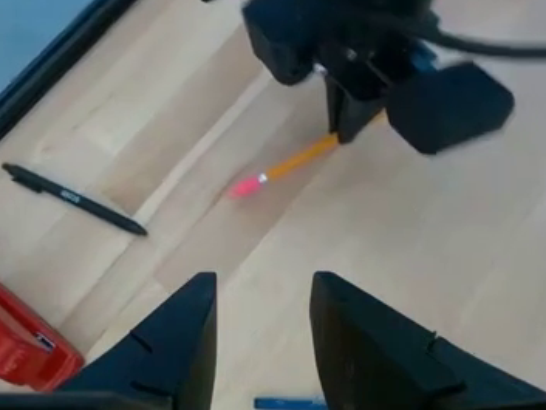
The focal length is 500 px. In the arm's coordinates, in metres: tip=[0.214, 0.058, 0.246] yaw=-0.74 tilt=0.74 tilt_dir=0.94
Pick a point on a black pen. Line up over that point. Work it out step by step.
Black pen: pixel (25, 178)
Where the gripper would land: (269, 383)
Error right in the image ≈ -0.202 m
Error up in the image ≈ 0.166 m
Image right, in the arm's axes = (cos(yaw), sin(yaw)) = (cos(-0.74), sin(-0.74)) = (0.738, -0.674)
Image up, in the arm's axes = (-sin(yaw), cos(yaw)) = (0.674, 0.738)
Move = error right × image right + error up × image up = -0.202 × (0.738, -0.674) + 0.166 × (0.674, 0.738) = (-0.037, 0.259) m
Target = tip + move = (0.214, 0.058) + (-0.037, 0.259) = (0.177, 0.317) m
Length of the move = √((-0.037)² + 0.259²) = 0.262 m
Lined up already (within 0.02 m)? 0.262 ≥ 0.02, so no
